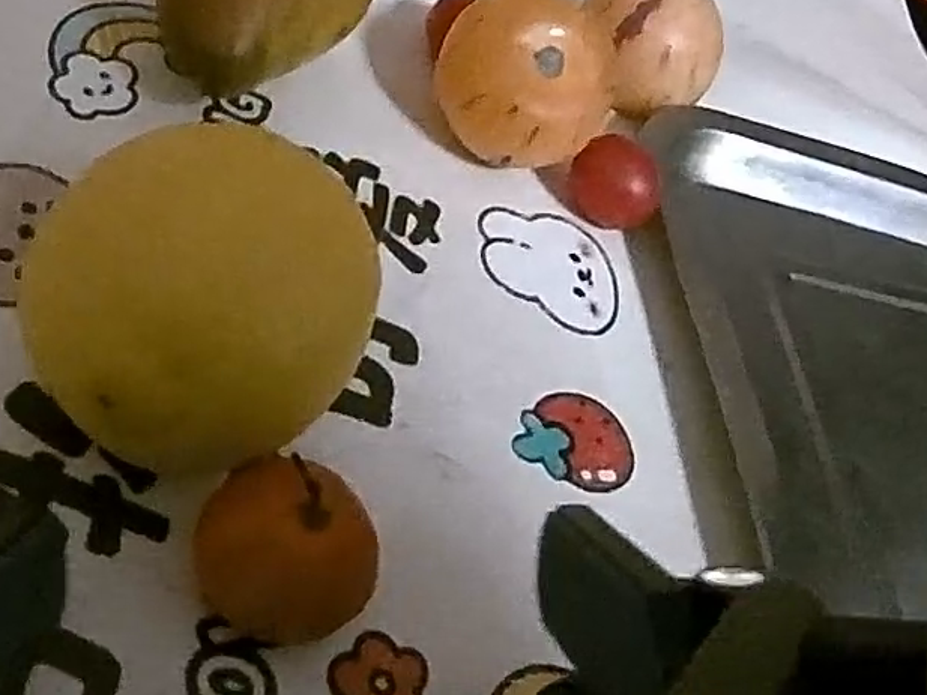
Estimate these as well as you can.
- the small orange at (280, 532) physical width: 2.9 centimetres.
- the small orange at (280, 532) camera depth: 16.5 centimetres.
